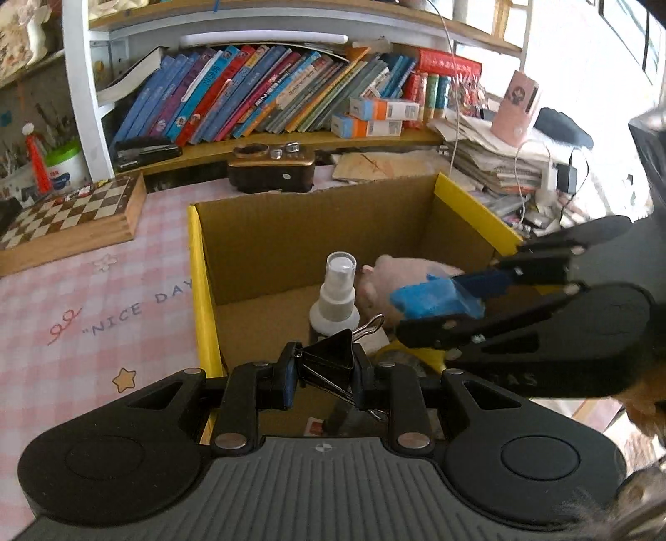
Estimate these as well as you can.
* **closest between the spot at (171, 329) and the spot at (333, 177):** spot at (171, 329)
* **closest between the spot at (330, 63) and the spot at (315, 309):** spot at (315, 309)
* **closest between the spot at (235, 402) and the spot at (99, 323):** spot at (235, 402)
